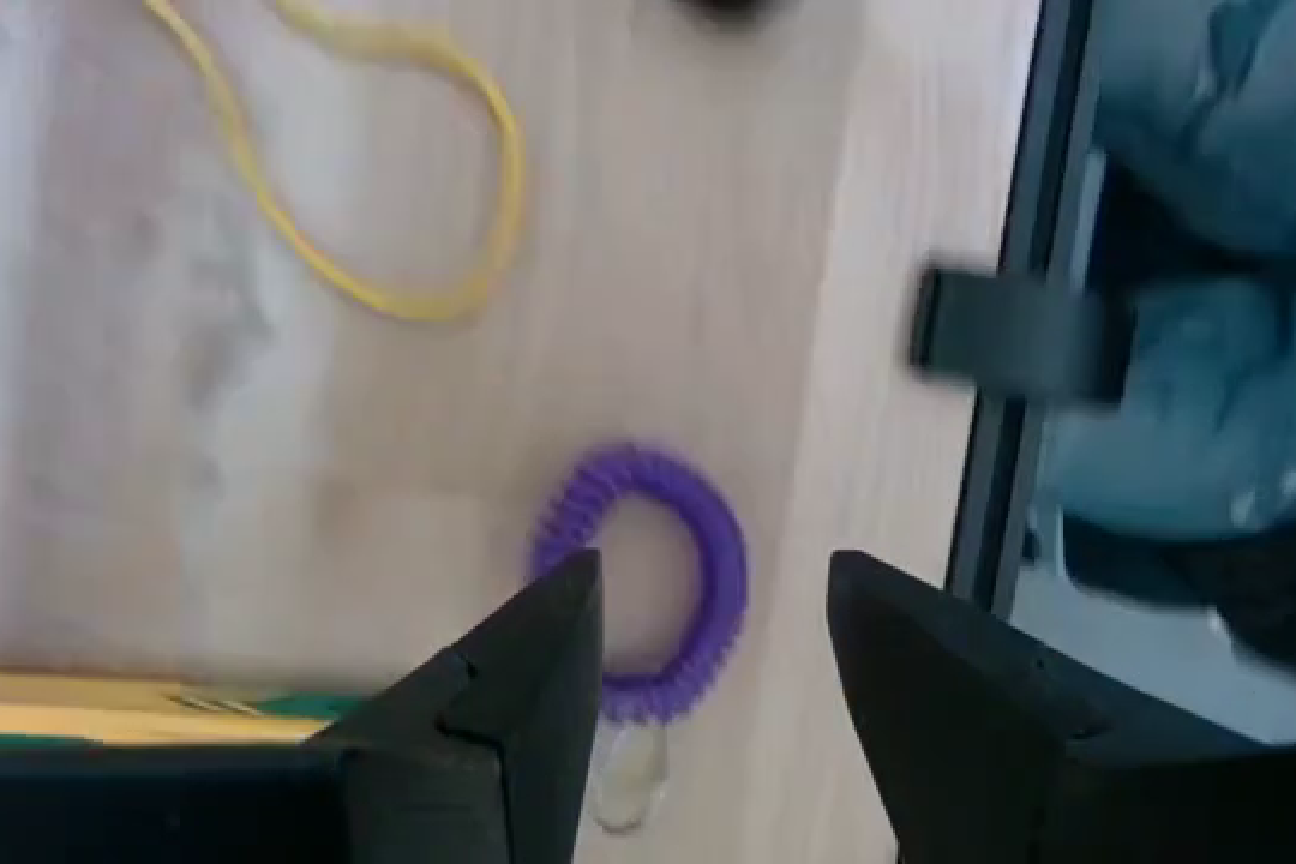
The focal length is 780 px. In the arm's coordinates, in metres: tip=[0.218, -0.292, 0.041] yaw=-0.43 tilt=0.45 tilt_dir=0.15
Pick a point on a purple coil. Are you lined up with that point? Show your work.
Purple coil: pixel (627, 469)
Going straight down, the gripper lands at: (617, 517)
Offset right in the picture ≈ 0.002 m
Offset up in the picture ≈ 0.010 m
Picture right, in the arm's axes = (cos(yaw), sin(yaw)) = (cos(-0.43), sin(-0.43)) = (0.909, -0.417)
Picture up, in the arm's axes = (-sin(yaw), cos(yaw)) = (0.417, 0.909)
Move = offset right × picture right + offset up × picture up = 0.002 × (0.909, -0.417) + 0.010 × (0.417, 0.909) = (0.006, 0.008) m
Goal = tip + move = (0.218, -0.292) + (0.006, 0.008) = (0.224, -0.284) m
Length of the move = √(0.006² + 0.008²) = 0.010 m
Lined up (within 0.02 m)? 0.010 < 0.02, so yes
